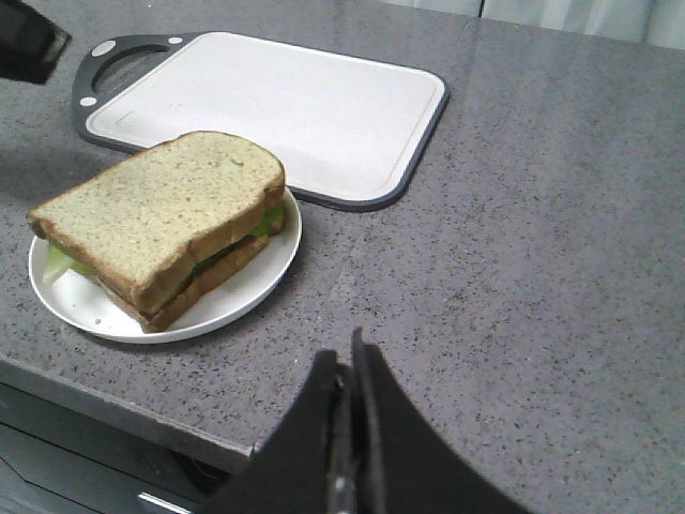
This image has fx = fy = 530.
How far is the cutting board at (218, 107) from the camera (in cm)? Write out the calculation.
Actual size ≈ 36.1 cm
Endpoints: (74, 80), (423, 147)
Size in the image = √((423 - 74)² + (147 - 80)²) = 355 px
Depth = focal length · actual size / size in the image = 530 · 36.1 / 355 = 53.9 cm
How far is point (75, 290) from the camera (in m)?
0.358
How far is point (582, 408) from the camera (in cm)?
30.7
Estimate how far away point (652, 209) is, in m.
0.434
